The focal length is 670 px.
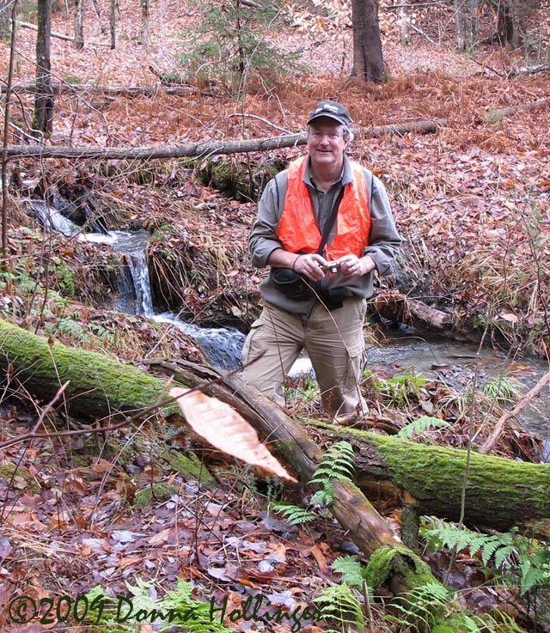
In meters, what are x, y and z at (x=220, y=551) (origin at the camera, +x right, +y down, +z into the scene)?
(-0.26, 1.14, 3.23)

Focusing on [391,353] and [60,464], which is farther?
[391,353]

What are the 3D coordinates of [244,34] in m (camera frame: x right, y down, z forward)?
(-0.63, -5.80, 13.73)

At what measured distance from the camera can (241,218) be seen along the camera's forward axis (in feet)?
34.9

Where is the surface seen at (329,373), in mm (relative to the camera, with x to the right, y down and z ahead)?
(407, 423, 4977)

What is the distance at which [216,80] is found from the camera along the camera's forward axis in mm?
15195

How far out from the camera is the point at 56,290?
7.47 metres

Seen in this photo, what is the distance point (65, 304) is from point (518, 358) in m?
5.66

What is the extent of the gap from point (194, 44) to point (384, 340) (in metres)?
9.24

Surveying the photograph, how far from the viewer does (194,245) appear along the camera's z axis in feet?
30.6

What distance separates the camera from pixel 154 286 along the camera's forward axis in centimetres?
908

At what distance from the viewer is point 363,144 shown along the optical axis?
500 inches

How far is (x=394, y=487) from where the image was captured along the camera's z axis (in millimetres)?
3562

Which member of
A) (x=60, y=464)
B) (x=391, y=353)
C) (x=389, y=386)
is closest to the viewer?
(x=60, y=464)

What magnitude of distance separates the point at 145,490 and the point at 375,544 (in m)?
1.33

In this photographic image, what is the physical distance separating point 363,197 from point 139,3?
108 feet

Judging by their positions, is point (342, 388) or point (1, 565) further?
point (342, 388)

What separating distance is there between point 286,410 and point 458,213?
24.7ft

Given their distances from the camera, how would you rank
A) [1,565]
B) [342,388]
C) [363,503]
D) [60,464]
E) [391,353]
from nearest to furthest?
[1,565], [363,503], [60,464], [342,388], [391,353]

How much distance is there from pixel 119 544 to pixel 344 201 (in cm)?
263

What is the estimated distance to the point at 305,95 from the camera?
1526 centimetres

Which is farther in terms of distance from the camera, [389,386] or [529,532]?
[389,386]

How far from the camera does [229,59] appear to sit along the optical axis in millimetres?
14508
